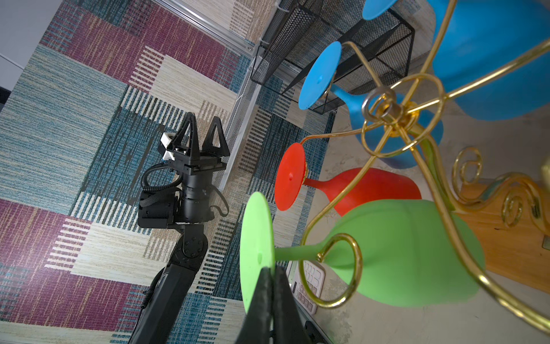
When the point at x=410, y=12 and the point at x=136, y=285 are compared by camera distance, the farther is the point at x=136, y=285.
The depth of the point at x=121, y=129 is 60 cm.
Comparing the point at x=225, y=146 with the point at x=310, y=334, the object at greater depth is the point at x=310, y=334.
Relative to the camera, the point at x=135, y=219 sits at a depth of 61 cm.
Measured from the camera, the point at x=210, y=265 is 69 cm away.
